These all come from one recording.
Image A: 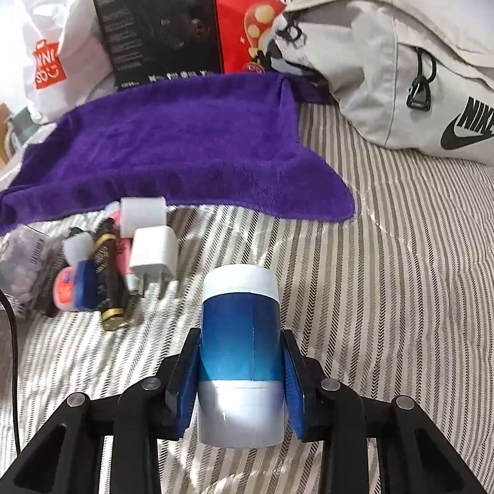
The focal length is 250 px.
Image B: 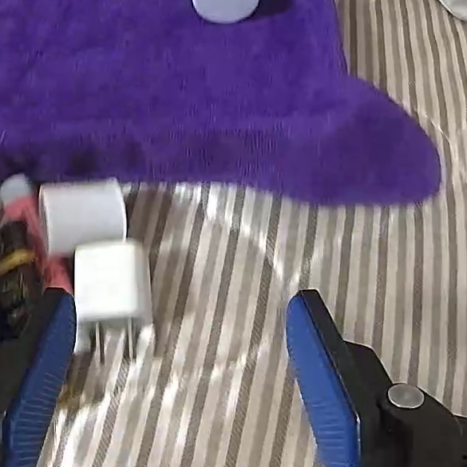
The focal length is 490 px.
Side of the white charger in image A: left.
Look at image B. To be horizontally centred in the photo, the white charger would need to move right.
